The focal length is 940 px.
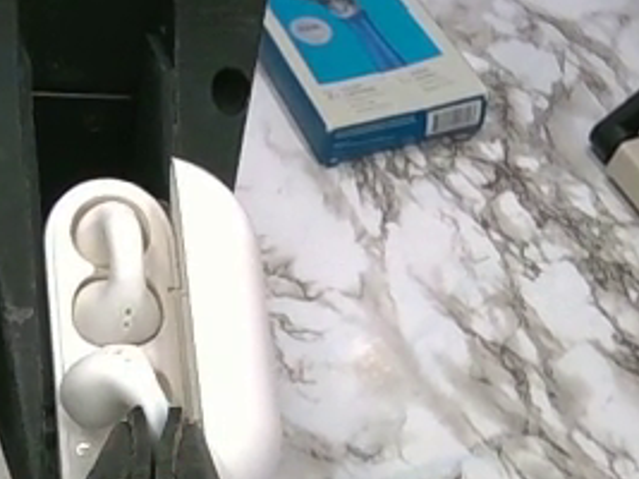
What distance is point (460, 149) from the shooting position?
0.631 meters

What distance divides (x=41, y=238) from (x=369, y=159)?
457 millimetres

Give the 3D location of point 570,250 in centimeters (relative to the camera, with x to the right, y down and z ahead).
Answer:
(14.8, 0.8, 58.5)

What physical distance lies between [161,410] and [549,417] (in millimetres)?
395

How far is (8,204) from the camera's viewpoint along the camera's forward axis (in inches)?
6.57

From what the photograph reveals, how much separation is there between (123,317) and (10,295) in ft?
0.071

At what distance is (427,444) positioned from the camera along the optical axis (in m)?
0.490

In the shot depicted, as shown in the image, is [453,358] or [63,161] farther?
[453,358]

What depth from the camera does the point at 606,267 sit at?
0.580 m

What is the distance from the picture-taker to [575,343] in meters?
0.541

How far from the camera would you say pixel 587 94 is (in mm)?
677

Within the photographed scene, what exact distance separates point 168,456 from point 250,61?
0.306 ft

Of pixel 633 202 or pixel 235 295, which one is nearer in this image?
pixel 235 295

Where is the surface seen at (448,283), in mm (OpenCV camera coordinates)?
(73, 27, 560)

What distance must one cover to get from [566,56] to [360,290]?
0.868ft

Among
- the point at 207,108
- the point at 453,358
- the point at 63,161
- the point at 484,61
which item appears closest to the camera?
the point at 207,108

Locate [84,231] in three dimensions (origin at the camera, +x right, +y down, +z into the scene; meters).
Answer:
(-0.043, -0.002, 0.169)

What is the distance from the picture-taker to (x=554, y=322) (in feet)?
1.803

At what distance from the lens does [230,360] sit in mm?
150

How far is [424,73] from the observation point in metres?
0.628

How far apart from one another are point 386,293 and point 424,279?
2.6 centimetres

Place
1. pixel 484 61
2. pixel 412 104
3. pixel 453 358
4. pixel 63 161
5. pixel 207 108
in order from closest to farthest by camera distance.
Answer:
pixel 207 108, pixel 63 161, pixel 453 358, pixel 412 104, pixel 484 61

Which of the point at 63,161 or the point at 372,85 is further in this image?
the point at 372,85
